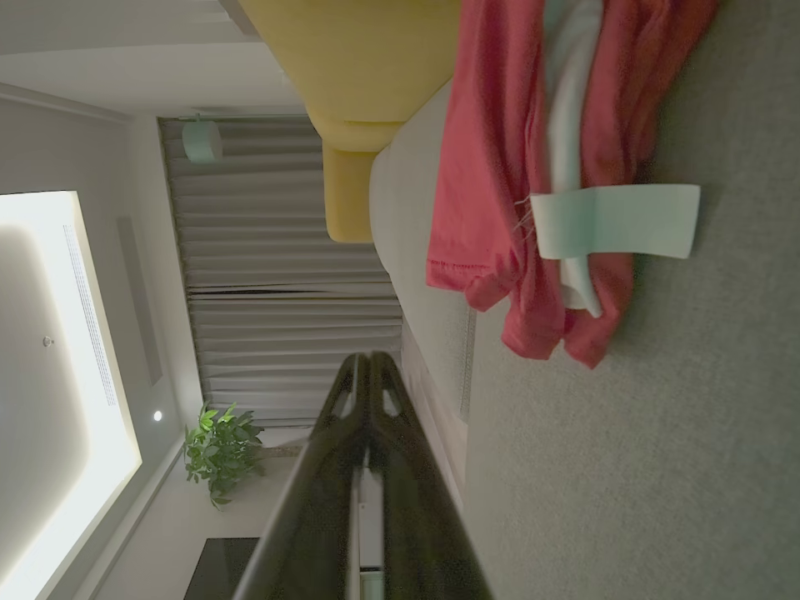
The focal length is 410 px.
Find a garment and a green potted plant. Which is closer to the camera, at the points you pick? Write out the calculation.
Garment: at (490, 167), depth: about 17.0 cm
Green potted plant: at (221, 451), depth: about 345.4 cm
Comparison: 17.0 < 345.4
Answer: garment
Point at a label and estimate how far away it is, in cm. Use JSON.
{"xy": [614, 220], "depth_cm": 15.1}
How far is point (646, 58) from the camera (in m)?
0.132
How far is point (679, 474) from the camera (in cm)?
14.6
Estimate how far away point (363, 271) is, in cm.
383.2
